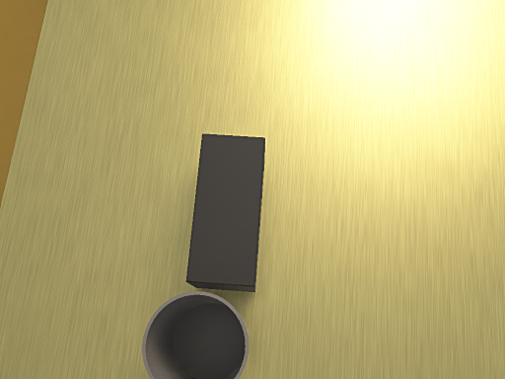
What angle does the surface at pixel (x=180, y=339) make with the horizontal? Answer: 0°.
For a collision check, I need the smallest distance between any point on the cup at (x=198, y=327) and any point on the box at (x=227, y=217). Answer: 8 mm.
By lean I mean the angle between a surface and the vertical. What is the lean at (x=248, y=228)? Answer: 90°.
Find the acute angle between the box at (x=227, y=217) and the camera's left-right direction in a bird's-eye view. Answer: 86°.
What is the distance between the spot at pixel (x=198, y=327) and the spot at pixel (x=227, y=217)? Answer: 91 mm.
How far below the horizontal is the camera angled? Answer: 74°.
